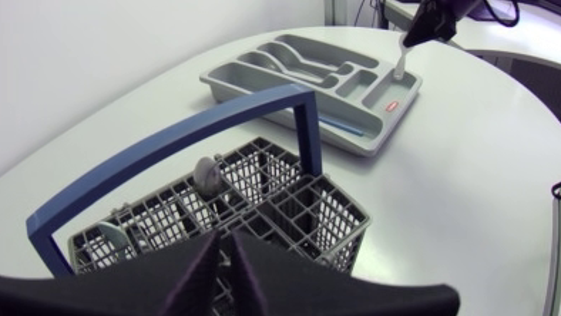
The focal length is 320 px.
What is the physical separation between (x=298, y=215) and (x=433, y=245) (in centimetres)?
21.2

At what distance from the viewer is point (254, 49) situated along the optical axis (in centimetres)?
68.4

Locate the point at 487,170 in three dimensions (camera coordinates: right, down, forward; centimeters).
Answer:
(33.8, 2.0, 44.5)

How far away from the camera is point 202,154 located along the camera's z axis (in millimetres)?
505

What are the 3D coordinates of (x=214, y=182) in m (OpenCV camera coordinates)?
(-0.056, 0.021, 0.269)

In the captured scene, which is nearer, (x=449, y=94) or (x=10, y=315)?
(x=10, y=315)

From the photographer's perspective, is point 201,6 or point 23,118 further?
point 201,6

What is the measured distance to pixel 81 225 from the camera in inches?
15.45

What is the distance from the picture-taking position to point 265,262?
7.3 cm

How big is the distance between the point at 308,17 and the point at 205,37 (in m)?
0.559

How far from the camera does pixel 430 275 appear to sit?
12.79 inches

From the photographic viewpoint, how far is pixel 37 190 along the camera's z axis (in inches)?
17.63

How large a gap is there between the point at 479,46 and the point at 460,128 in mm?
541

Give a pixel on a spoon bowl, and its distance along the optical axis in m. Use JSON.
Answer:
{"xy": [204, 174], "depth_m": 0.266}

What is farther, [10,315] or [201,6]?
[201,6]

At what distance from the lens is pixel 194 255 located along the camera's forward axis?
7.6 cm

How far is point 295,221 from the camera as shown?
0.813 ft

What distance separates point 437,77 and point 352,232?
594mm
